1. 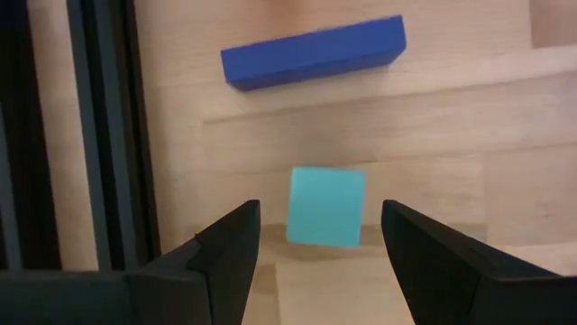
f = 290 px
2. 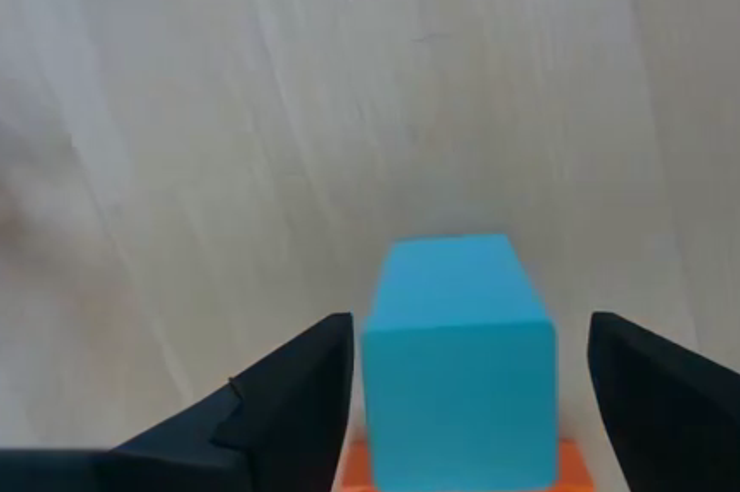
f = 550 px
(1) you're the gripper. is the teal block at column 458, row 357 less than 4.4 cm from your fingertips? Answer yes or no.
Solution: yes
